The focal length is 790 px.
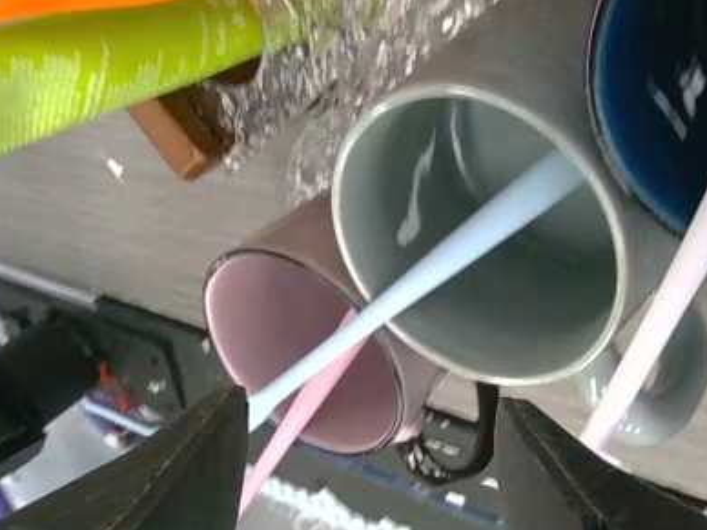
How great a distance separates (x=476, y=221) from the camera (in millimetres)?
234

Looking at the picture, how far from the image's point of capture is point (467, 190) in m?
0.290

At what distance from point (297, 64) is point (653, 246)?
122mm

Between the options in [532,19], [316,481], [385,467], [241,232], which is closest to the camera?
[532,19]

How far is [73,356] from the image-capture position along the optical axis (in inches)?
21.40

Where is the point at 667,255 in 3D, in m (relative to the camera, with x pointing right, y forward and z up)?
(0.081, 0.201, 0.002)

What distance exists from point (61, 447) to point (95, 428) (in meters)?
0.094

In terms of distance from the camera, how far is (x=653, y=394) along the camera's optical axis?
0.230 meters

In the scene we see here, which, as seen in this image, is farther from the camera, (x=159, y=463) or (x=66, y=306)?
(x=66, y=306)

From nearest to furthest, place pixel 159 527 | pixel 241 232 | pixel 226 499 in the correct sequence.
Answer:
1. pixel 159 527
2. pixel 226 499
3. pixel 241 232

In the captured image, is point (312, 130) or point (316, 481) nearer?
point (312, 130)

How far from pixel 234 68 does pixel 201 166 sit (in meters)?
0.038

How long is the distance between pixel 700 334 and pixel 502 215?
0.081 meters

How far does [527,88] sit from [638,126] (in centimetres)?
2.7

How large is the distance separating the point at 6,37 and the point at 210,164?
0.101 m

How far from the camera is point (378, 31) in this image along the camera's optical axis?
0.776 feet

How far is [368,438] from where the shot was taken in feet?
0.940

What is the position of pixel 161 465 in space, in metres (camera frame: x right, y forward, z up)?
(-0.025, 0.102, -0.026)

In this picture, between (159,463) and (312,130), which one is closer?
(159,463)

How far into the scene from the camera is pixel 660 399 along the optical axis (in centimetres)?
23.1

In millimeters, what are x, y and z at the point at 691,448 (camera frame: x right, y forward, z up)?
(139, 313, -76)

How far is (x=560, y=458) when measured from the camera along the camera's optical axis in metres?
0.104

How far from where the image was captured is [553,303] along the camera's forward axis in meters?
0.252
